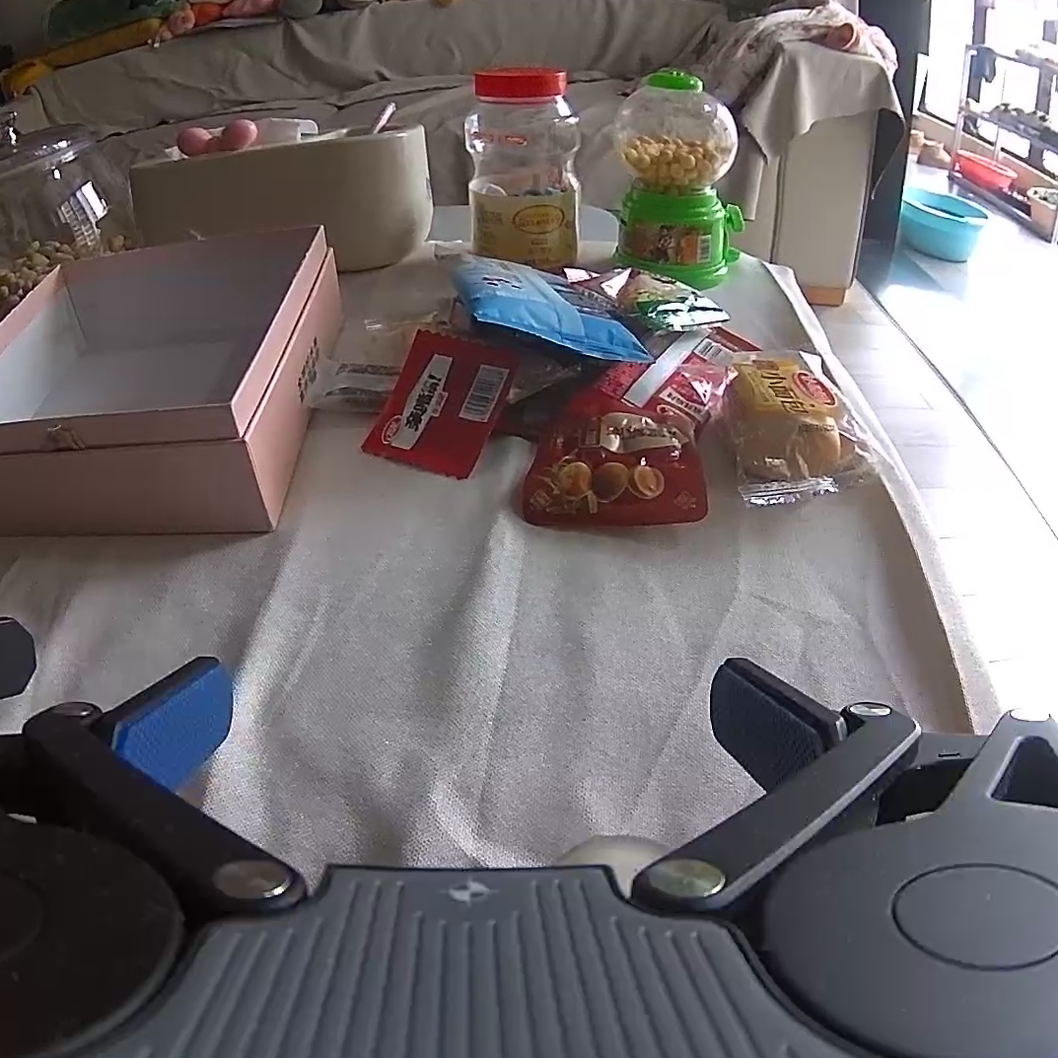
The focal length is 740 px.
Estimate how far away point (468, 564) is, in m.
0.295
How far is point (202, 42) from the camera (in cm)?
181.9
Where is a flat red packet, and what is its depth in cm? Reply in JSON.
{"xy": [440, 404], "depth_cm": 36.0}
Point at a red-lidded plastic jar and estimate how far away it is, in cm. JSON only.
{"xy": [524, 168], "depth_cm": 46.9}
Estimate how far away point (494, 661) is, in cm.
25.7
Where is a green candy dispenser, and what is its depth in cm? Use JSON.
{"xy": [676, 182], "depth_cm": 45.3}
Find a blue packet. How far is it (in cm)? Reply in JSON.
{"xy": [543, 311], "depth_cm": 35.0}
